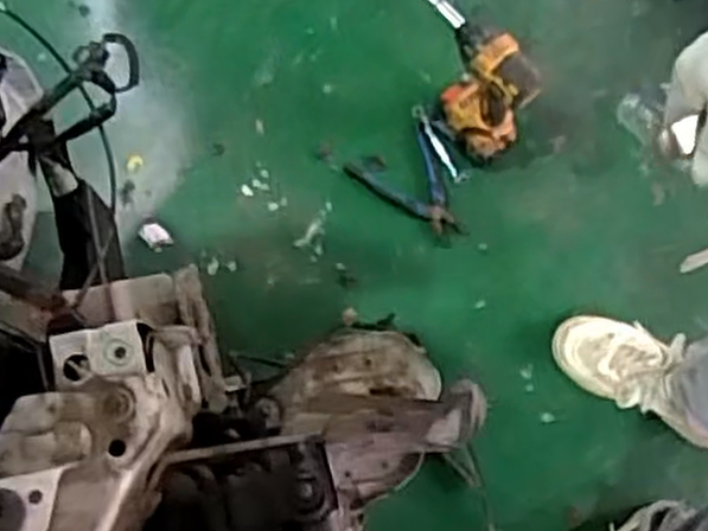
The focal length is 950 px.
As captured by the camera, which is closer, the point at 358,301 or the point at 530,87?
the point at 530,87

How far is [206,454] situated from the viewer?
537mm

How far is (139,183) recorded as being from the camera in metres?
1.452

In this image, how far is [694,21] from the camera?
1.476 metres

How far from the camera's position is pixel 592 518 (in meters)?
1.300

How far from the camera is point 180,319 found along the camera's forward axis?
790mm

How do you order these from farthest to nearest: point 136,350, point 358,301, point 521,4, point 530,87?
point 521,4 → point 358,301 → point 530,87 → point 136,350

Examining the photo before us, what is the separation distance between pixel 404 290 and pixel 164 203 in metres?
0.379

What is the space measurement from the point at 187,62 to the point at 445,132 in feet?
1.370

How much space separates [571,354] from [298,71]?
607 mm

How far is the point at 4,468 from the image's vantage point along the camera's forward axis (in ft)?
1.646

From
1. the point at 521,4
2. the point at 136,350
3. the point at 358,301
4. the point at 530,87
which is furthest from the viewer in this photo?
the point at 521,4

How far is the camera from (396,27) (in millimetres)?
1530

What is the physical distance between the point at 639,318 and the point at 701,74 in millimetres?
843

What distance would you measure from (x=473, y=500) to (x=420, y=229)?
40.0cm

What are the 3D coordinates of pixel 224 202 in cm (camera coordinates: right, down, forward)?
(-19.3, -9.5, 142.2)

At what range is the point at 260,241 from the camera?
1.409m

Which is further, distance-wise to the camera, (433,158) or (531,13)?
(531,13)

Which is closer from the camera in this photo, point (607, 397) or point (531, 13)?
point (607, 397)

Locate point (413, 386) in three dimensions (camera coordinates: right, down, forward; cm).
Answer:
(6.8, 14.0, 109.0)

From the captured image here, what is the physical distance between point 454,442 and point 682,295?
32.27 inches

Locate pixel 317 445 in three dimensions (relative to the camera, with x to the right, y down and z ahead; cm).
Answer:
(-2.3, 11.4, 60.3)

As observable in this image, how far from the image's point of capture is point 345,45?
151.8 centimetres
